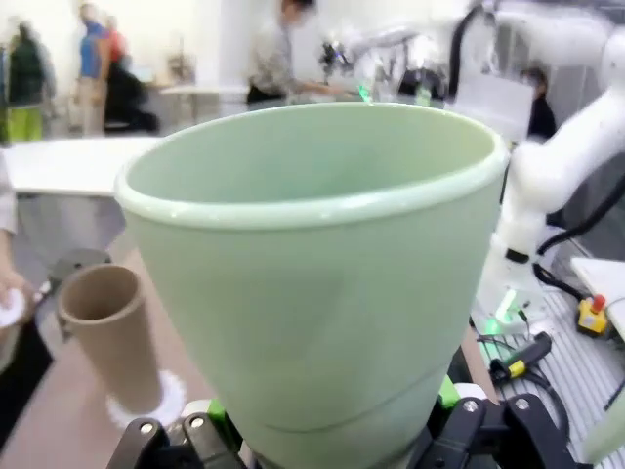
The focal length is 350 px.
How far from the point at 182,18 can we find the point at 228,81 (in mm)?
1184

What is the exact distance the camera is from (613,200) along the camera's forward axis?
48.6cm

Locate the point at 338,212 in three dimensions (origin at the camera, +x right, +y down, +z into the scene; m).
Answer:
(0.003, -0.003, 0.044)

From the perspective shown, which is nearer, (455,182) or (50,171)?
(455,182)

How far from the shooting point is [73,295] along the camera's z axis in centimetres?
28.4

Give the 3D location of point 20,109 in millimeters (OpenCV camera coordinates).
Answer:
(-3007, -1349, 2603)

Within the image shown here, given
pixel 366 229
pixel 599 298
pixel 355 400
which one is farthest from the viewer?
pixel 599 298

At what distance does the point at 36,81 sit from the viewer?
2.695 m

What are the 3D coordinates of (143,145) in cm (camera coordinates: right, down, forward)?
(-67.4, -38.3, 129.0)

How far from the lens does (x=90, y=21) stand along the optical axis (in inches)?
90.15

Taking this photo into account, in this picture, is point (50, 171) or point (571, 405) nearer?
point (571, 405)

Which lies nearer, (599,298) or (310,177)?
(310,177)

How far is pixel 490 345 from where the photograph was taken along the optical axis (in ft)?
2.219

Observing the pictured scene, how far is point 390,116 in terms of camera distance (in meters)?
0.102

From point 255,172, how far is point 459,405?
9.6 cm

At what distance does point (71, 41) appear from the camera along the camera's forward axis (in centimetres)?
296.7

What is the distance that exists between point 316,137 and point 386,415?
85 millimetres

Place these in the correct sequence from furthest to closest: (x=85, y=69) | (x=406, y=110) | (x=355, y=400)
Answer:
1. (x=85, y=69)
2. (x=406, y=110)
3. (x=355, y=400)

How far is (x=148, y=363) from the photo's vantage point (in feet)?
1.037

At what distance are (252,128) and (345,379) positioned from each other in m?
0.078

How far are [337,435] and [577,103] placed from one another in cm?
409.8

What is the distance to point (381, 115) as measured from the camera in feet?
0.342

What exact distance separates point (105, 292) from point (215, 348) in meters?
0.319
